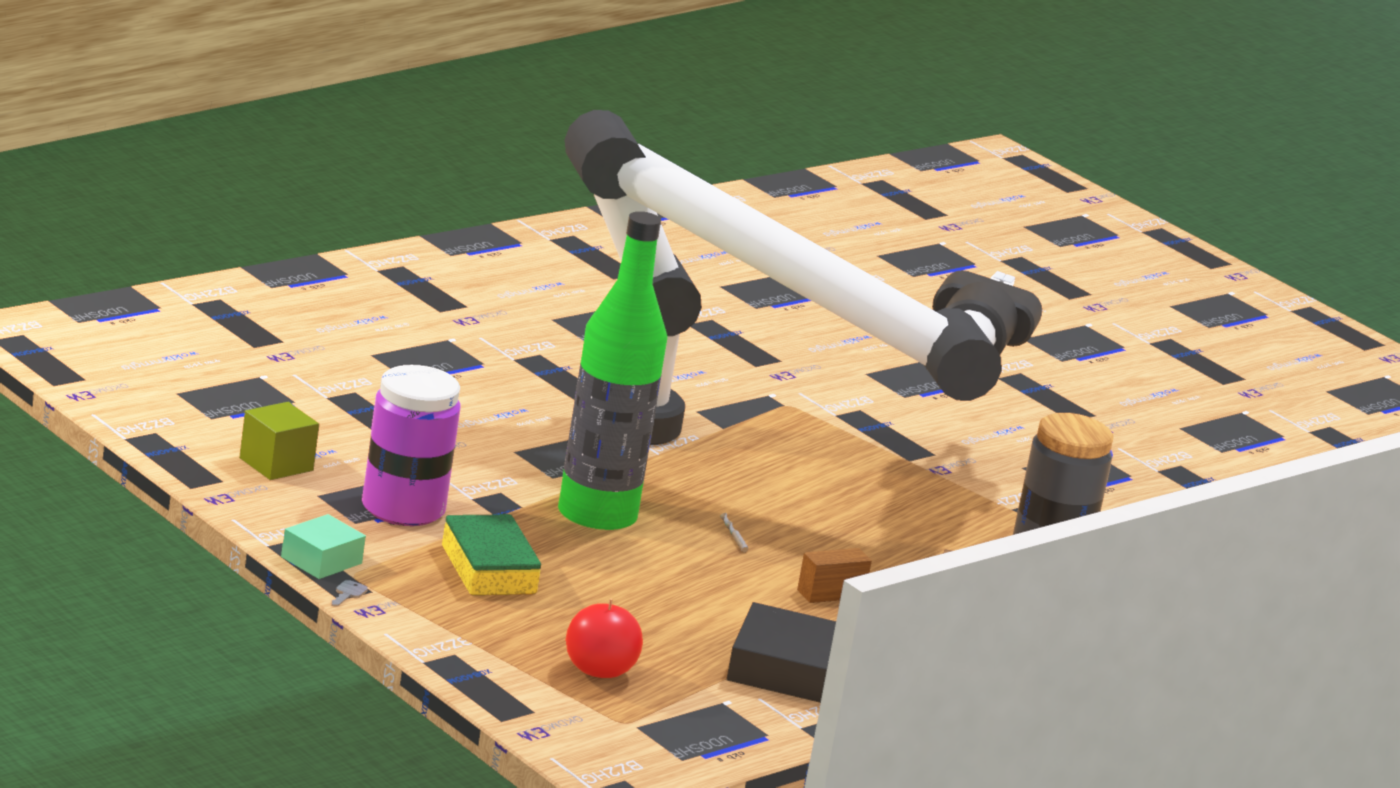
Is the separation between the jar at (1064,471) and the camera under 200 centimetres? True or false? False.
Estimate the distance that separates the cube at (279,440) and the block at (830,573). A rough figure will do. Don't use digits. Fifty-three centimetres.
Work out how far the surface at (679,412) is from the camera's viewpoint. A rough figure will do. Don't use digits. Three hundred ninety-five centimetres.
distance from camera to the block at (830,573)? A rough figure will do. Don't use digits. Three hundred sixty-eight centimetres.
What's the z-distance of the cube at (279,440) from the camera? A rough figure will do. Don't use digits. Three hundred seventy-three centimetres.
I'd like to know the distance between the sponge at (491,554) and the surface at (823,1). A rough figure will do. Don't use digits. Three hundred ninety-eight centimetres.
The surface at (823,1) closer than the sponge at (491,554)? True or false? False.
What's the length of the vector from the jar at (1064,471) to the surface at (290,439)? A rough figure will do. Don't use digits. Seventy-two centimetres.
